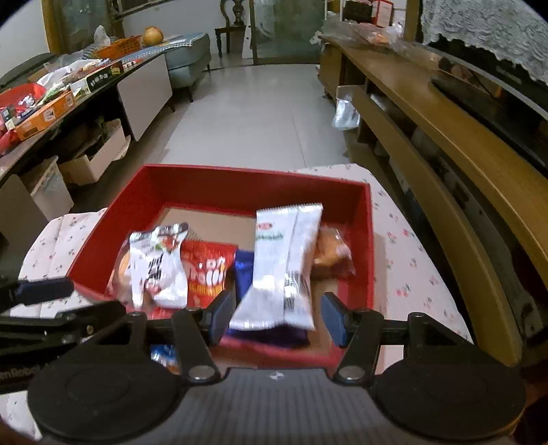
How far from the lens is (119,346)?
5.8cm

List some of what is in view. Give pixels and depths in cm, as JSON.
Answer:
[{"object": "red box", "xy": [206, 185], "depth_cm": 30.5}, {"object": "flowery tabletop", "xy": [408, 253], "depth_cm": 28.5}]

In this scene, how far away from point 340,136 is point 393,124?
62.1 centimetres

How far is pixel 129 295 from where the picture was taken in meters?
0.21

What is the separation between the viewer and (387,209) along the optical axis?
1.092 ft

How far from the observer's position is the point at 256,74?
1.77 metres

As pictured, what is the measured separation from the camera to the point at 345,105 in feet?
2.60

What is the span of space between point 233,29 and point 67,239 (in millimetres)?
3325

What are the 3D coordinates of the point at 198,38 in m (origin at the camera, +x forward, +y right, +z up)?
(1.204, -0.499, 1.274)

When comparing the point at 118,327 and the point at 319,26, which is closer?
the point at 118,327

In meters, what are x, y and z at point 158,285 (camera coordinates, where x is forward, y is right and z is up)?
(0.208, -0.106, -0.043)

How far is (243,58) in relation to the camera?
2.26 m

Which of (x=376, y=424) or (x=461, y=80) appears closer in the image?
(x=376, y=424)

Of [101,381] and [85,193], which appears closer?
[101,381]

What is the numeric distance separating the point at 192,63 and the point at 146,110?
53.6 centimetres

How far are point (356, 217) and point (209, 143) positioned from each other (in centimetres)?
91.1

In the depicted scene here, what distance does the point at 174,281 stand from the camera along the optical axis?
0.704 feet

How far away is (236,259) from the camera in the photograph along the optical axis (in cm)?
26.4
